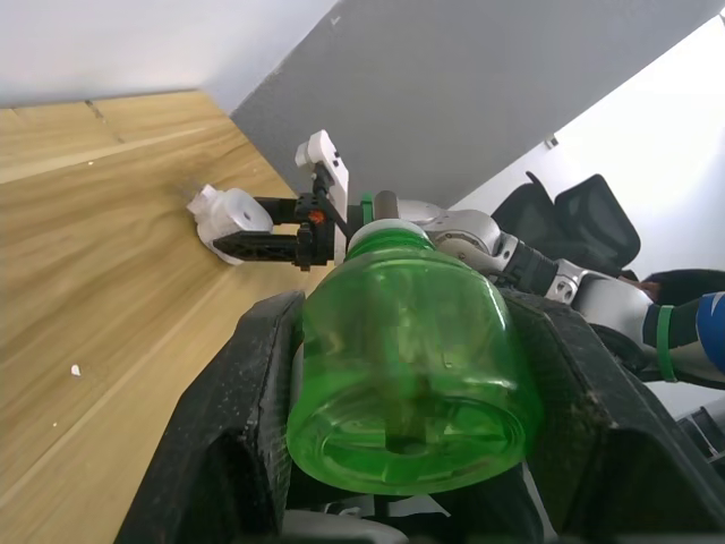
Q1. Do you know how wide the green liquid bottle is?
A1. 0.037 metres.

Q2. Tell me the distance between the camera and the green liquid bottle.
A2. 0.066 metres.

